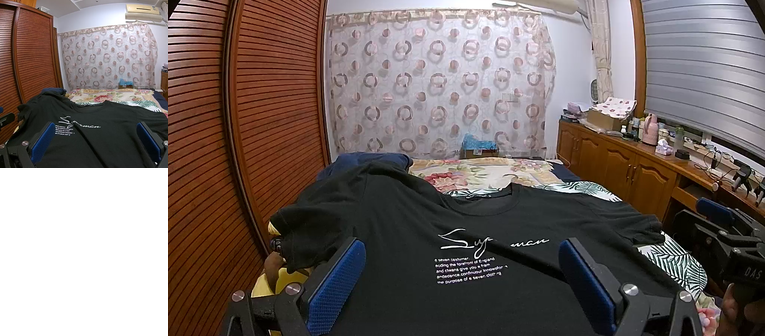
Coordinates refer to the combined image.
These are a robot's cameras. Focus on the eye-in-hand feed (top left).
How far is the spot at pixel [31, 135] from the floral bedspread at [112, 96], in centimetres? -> 116
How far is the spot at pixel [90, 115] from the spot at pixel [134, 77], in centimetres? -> 191
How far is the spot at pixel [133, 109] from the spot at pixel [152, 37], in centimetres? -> 210
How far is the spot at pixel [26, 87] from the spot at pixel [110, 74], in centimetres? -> 173
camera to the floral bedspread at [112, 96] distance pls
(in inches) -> 51
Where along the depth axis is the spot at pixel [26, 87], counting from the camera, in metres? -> 0.98
